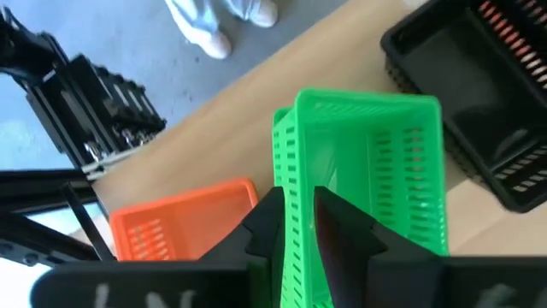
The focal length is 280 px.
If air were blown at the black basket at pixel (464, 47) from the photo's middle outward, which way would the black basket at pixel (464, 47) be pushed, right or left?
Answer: right
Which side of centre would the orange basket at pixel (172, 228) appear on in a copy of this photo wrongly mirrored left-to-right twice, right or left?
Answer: left
